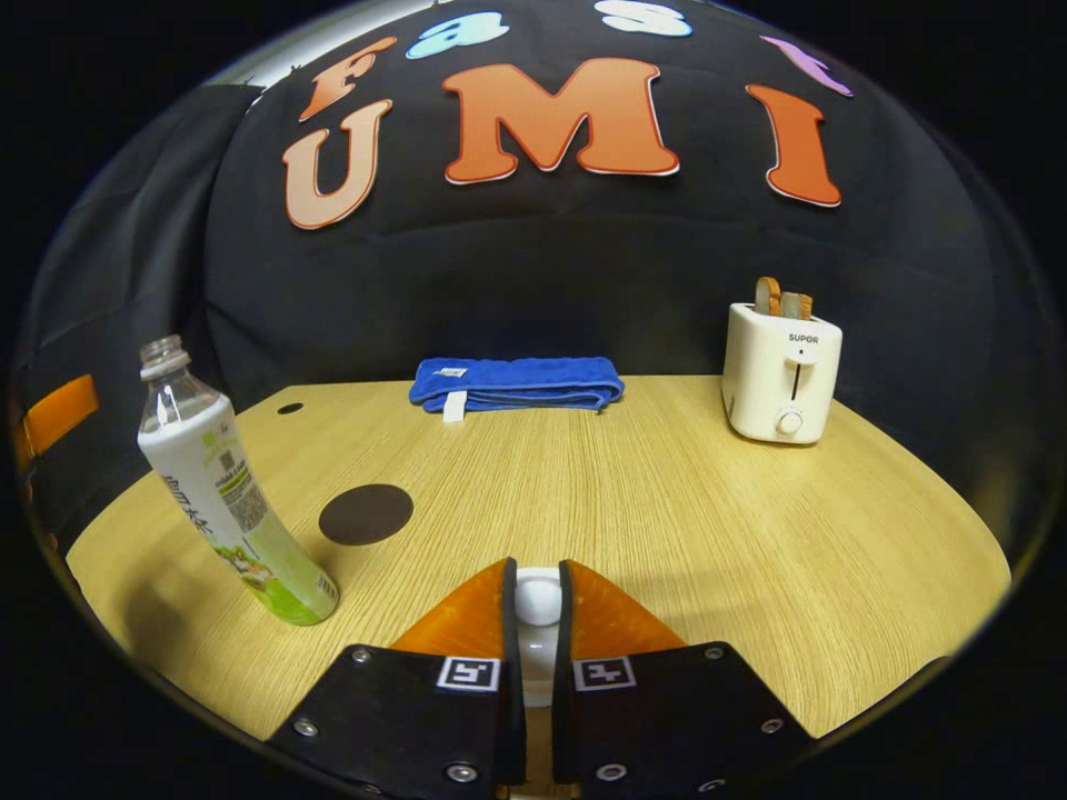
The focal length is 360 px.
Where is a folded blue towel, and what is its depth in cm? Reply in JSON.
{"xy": [518, 382], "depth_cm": 54.3}
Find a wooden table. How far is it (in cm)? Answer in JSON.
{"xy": [764, 532], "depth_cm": 22.7}
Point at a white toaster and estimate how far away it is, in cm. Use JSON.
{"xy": [780, 373], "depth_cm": 31.7}
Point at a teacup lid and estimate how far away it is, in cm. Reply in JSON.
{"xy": [538, 599], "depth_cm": 12.1}
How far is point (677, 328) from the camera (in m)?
0.56
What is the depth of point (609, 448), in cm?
39.5
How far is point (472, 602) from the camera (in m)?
0.10
